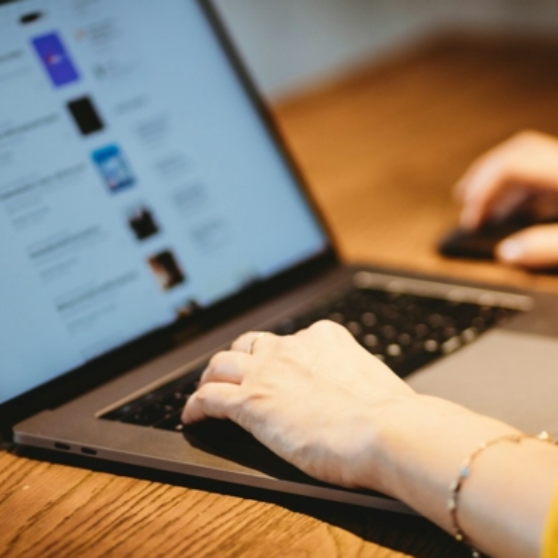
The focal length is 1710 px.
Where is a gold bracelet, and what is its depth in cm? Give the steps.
Pixel: (466, 474)
Edge pixels: (452, 535), (504, 435)
Apparent size = √((504 - 452)² + (535 - 435)²) = 113 px
True size ≈ 5.0 cm
Depth = focal length × true size / apparent size = 1710 × 5.0 / 113 = 75.7 cm
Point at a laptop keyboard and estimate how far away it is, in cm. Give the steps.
Pixel: (367, 324)
Edge pixels: (103, 416), (511, 310)
Apparent size = √((511 - 103)² + (416 - 310)²) = 422 px
True size ≈ 23.3 cm
Depth = focal length × true size / apparent size = 1710 × 23.3 / 422 = 94.4 cm
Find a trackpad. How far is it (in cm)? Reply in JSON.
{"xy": [535, 377], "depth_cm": 88.1}
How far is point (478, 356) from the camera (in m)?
0.908
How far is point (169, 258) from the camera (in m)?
0.959
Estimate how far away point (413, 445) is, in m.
0.761
